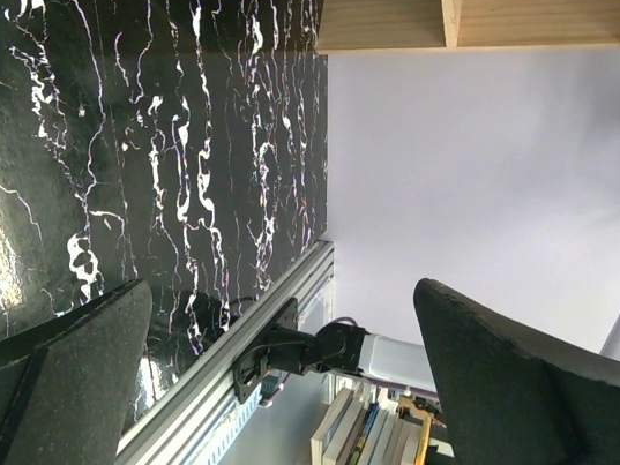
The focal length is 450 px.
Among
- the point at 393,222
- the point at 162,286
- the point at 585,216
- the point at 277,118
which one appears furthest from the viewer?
the point at 393,222

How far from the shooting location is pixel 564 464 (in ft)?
0.237

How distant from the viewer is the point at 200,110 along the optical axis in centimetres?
45.3

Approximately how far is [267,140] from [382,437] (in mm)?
669

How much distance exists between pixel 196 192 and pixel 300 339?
29.5cm

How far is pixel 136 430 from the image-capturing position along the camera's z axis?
425mm

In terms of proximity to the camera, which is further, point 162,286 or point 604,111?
point 604,111

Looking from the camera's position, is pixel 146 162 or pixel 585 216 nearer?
pixel 146 162

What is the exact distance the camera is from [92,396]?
10.0 cm

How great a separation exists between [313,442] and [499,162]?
2.023 feet

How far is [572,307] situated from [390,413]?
0.441m

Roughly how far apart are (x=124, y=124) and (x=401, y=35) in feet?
1.558

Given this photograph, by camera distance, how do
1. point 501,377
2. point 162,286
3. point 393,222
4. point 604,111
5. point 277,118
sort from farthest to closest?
point 393,222
point 604,111
point 277,118
point 162,286
point 501,377

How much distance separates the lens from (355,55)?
783 mm

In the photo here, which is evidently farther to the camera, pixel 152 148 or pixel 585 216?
pixel 585 216

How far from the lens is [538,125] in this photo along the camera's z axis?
0.727 m

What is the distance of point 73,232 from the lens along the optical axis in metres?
0.327

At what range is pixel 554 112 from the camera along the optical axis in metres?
0.713

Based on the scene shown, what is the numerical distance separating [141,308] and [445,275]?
811mm

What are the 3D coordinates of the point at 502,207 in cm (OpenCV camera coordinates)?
(33.5, -4.4, 79.4)

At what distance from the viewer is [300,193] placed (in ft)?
2.420

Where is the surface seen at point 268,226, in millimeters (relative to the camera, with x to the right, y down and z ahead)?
(-60, -8, 640)

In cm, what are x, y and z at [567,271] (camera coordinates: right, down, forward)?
(44.9, 6.8, 79.7)
